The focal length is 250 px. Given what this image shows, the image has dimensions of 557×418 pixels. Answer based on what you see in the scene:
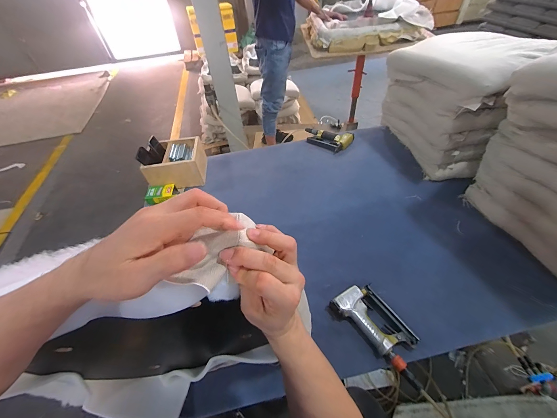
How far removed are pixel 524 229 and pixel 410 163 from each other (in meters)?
0.451

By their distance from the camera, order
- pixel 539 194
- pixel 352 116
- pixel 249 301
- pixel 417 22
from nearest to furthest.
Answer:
pixel 249 301
pixel 539 194
pixel 417 22
pixel 352 116

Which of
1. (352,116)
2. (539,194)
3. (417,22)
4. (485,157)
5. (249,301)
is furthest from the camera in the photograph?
(352,116)

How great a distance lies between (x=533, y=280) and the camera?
0.724m

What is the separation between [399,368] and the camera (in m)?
0.571

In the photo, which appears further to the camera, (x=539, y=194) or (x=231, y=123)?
(x=231, y=123)

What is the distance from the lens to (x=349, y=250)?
804 millimetres

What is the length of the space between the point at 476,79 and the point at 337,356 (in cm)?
89.4

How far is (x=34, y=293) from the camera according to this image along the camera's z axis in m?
0.230

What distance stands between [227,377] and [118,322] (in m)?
0.295

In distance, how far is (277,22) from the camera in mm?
1293

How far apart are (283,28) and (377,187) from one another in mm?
1011

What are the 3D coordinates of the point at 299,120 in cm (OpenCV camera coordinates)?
(21.4, -89.3, 250.0)

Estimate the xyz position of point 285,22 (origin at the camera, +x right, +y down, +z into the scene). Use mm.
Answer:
(37, -988, 1315)

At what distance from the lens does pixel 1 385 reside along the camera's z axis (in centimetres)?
25.5

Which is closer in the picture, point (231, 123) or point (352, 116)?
point (231, 123)

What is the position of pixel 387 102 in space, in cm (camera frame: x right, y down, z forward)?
(51.5, -50.3, 117.4)

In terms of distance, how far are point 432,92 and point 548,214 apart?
52.8cm

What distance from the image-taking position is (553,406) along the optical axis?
999 mm

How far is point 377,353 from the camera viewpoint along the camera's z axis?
0.606 m

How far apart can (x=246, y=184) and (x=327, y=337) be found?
2.066 feet

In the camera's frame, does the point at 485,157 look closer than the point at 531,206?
No

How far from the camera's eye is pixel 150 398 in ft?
1.853
